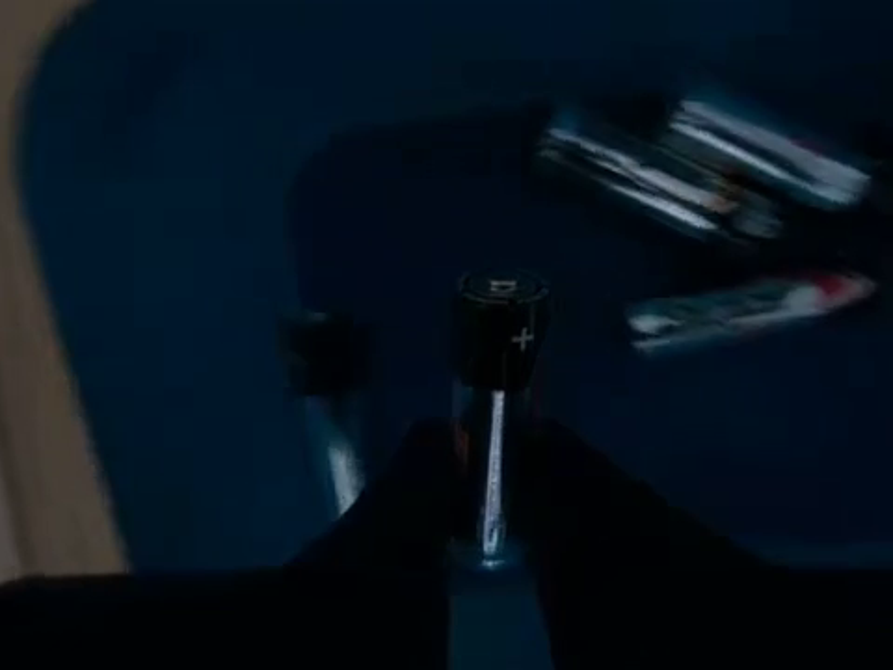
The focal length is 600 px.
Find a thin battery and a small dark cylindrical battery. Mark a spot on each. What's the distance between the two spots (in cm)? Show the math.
Thin battery: pixel (678, 324), depth ≈ 12.1 cm
Small dark cylindrical battery: pixel (499, 308), depth ≈ 8.1 cm
Offset across the image ≈ 4.0 cm
Depth offset = 12.1 - 8.1 = 4.0 cm
Distance = √(offset across the image² + depth offset²) = √(4.0² + 4.0²) = 5.7 cm
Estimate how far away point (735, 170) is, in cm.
11.7
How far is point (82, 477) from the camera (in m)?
0.137
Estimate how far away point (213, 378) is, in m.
0.133
